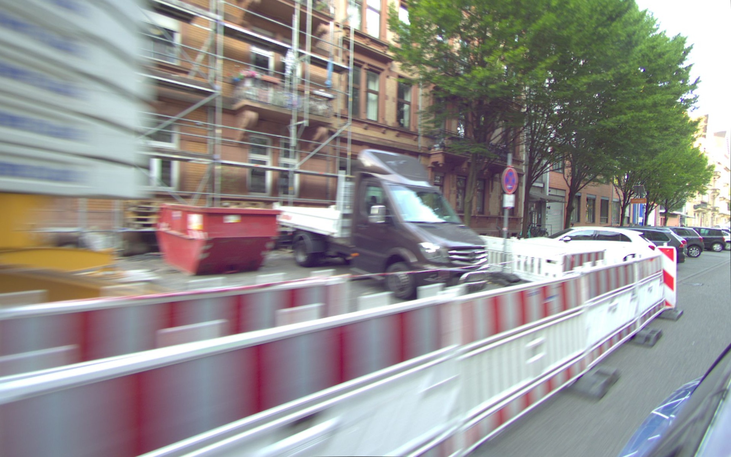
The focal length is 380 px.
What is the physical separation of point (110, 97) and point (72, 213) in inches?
364

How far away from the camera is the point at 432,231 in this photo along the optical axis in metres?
6.84

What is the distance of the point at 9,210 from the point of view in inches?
88.8

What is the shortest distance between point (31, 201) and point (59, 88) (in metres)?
0.72

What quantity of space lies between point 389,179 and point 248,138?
720cm

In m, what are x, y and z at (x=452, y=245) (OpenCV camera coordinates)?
(1.63, 0.36, 6.70)

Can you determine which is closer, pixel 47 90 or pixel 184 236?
pixel 47 90

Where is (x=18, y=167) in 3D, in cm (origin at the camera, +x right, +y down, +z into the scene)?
(-202, -32, 223)

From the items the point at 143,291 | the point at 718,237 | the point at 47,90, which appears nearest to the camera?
the point at 47,90

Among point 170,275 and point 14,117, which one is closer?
point 14,117

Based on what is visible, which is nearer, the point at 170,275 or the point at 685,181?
the point at 170,275

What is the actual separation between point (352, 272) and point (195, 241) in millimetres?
3613

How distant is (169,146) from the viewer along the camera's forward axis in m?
11.7

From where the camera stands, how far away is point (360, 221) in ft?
26.3

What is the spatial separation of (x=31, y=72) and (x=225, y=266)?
6.51 meters

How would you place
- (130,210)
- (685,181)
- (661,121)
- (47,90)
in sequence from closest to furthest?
(47,90) → (130,210) → (661,121) → (685,181)

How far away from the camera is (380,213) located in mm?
7191

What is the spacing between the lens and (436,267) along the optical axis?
21.5 ft

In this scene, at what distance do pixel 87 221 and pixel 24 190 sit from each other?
376 inches

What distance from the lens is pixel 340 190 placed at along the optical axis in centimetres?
849

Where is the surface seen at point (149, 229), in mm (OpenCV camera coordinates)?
(-5692, 145, 10197)

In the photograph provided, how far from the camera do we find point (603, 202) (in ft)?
117

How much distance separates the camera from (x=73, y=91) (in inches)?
100
